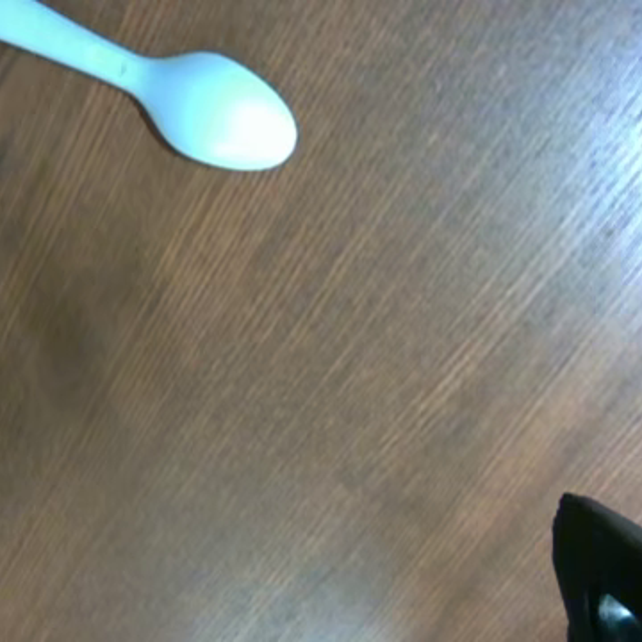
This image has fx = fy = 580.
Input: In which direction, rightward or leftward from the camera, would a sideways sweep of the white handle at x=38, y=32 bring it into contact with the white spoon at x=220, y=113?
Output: rightward
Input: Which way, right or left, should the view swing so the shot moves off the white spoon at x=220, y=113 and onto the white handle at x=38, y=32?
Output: left
